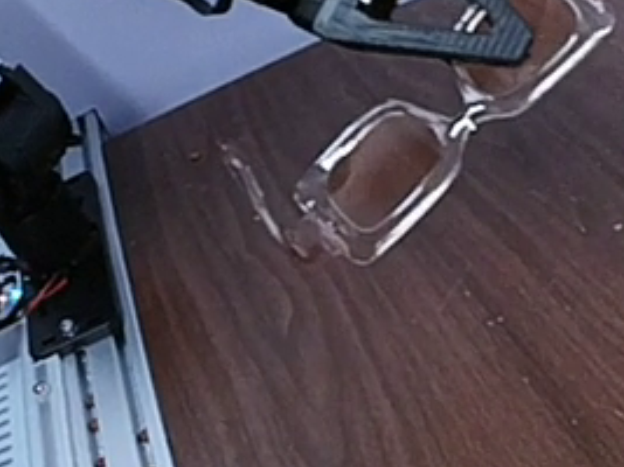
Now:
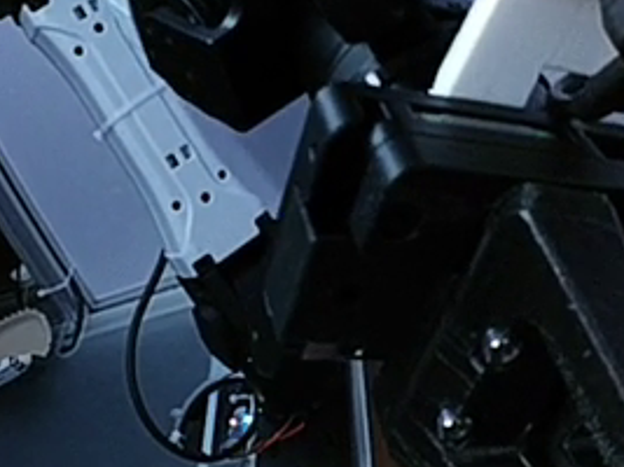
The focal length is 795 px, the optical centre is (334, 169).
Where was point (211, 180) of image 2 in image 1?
out of view
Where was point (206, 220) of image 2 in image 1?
out of view
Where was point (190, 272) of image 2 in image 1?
out of view
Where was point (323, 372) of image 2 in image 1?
[78, 229]
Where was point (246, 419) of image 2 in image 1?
[14, 293]
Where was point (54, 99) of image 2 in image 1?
out of view
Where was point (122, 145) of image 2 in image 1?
out of view
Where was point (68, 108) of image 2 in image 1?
out of view
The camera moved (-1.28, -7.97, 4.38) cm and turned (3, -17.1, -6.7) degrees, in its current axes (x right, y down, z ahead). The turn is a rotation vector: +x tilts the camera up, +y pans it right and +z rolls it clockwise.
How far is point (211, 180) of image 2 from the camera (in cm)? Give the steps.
Match in image 1: out of view, so can't triangulate
Depth ≈ 47.1 cm
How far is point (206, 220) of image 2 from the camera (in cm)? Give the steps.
Match in image 1: out of view, so can't triangulate
Depth ≈ 46.7 cm
